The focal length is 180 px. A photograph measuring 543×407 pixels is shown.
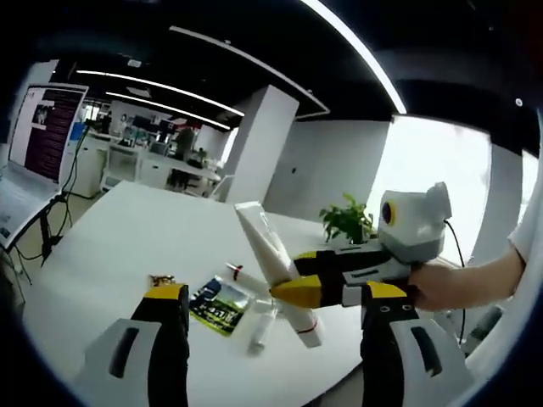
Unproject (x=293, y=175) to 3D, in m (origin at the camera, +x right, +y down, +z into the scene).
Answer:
(0.399, -0.581, 3.805)

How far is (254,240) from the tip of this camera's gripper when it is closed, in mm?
43

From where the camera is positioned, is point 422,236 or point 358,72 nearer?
point 422,236

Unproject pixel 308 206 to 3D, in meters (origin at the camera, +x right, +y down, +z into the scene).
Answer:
(0.622, 0.063, 3.345)

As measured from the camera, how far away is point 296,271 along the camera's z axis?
0.553 ft

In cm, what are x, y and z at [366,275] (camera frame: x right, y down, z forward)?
(8.1, 6.4, 13.6)

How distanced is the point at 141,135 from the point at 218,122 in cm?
254.1

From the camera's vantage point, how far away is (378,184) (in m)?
2.37

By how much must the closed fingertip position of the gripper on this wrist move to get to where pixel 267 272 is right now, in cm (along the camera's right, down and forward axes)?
(-0.5, 1.5, 3.5)

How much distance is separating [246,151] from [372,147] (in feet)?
6.87

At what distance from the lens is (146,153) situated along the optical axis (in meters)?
2.32

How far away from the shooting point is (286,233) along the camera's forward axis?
106.0 centimetres

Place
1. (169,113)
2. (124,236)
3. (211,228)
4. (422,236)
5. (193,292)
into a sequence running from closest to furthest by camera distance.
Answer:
(422,236) < (193,292) < (124,236) < (211,228) < (169,113)

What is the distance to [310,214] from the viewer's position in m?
3.27

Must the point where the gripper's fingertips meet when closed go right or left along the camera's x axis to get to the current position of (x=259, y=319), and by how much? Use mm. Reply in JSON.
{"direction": "left", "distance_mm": 33}

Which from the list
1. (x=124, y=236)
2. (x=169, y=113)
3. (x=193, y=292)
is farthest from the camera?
(x=169, y=113)

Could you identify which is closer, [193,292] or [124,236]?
[193,292]

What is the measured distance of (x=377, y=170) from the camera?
2400 millimetres

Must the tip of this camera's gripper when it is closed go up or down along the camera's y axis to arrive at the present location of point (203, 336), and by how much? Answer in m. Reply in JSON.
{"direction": "down", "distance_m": 0.189}

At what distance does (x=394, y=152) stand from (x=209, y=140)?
4950 millimetres

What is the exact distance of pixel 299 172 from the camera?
369.2 cm

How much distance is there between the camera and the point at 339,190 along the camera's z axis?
288.4cm

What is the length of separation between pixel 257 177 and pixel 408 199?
10.125ft

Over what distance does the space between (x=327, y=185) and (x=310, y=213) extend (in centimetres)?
61.2

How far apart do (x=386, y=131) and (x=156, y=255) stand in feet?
10.30

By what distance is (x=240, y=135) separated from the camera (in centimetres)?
307.5

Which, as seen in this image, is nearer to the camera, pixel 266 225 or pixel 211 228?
pixel 266 225
